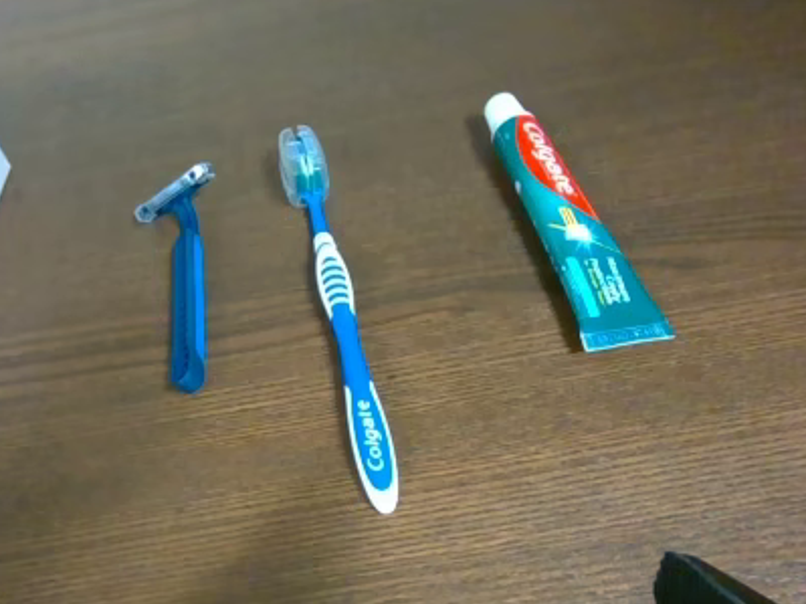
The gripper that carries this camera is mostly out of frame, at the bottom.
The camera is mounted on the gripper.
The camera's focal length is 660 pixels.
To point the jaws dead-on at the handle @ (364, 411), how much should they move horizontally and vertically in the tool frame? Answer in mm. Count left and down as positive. (-20, 44)
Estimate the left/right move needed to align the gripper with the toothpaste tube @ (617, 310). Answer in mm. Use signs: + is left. -115
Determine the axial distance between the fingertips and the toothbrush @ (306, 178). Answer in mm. 239
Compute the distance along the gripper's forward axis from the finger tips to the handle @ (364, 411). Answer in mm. 134
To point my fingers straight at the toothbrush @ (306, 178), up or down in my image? up
